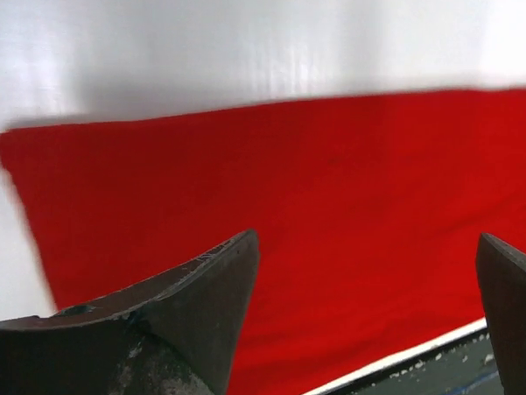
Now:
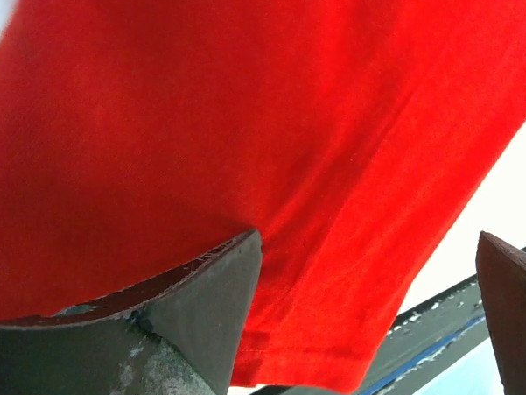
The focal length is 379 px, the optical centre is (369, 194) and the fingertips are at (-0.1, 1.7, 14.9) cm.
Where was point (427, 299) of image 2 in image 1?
[430, 350]
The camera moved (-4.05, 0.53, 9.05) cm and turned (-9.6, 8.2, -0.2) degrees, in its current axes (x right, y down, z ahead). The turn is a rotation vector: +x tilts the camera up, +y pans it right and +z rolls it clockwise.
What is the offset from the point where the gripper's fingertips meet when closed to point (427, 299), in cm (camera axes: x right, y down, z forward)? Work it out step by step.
In image 1: (430, 350)
Lens distortion: small
With the camera's turn undone = (430, 350) rotated by (9.6, -8.2, 0.2) degrees = (373, 279)
Shift in x = 373 - 427 = -54 px
Pixels from centre = 373 - 369 = 4 px
Depth = (focal length * move right - pixels from centre * move ahead) / shift = (379 * (-4.05) - 4 * 9.05) / (-54) = (-1534.95 - 36.2) / (-54) = -1571.15 / (-54) = 29.1 cm
Right of the camera = (x - centre x) * depth / focal length = (427 - 369) * 29.1 / 379 = 4.5 cm
Down from the camera = (y - centre y) * depth / focal length = (299 - 194) * 29.1 / 379 = 8.1 cm
Offset = (right, down, depth) - fingertips = (4.5, 8.1, 29.1) - (-0.1, 1.7, 14.9) = (4.6, 6.4, 14.2) cm
Between the fingers? no
